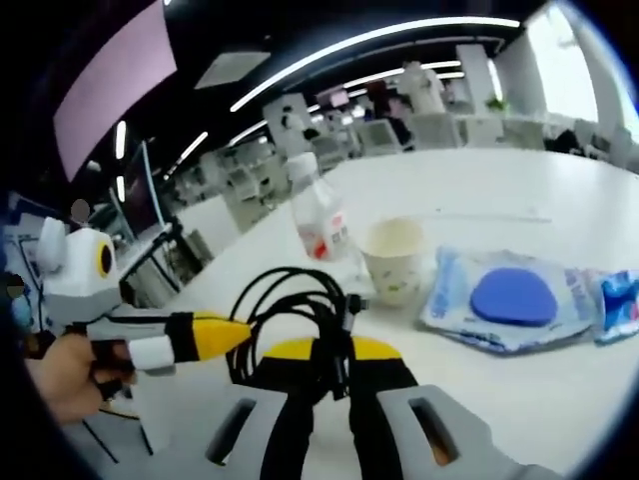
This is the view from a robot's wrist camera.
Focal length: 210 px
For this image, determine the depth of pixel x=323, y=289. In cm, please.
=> 29.2 cm.
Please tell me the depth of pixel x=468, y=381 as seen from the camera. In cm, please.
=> Pixel x=468, y=381 sits about 12.5 cm away.
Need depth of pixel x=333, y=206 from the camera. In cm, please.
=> The depth is 21.7 cm.
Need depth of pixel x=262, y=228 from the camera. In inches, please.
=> 23.3 in or so.
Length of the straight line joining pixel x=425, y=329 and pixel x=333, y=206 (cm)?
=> I get 16.0 cm.
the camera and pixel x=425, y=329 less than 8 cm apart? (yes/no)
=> no
